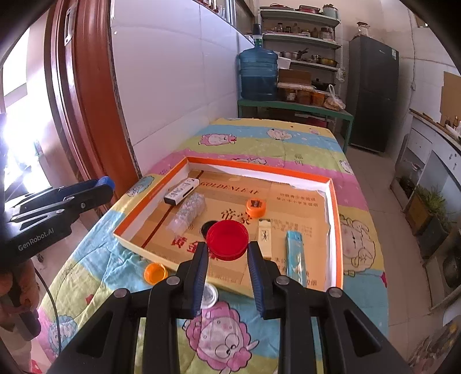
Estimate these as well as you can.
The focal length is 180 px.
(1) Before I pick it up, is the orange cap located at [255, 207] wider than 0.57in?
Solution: yes
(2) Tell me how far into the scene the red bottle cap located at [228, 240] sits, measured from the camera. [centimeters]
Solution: 12.5
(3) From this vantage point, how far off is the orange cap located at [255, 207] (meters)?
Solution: 0.260
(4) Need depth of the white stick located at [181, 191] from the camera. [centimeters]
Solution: 29.7
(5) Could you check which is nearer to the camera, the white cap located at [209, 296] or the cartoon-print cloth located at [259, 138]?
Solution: white cap
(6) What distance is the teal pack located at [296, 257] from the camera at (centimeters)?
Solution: 19.7
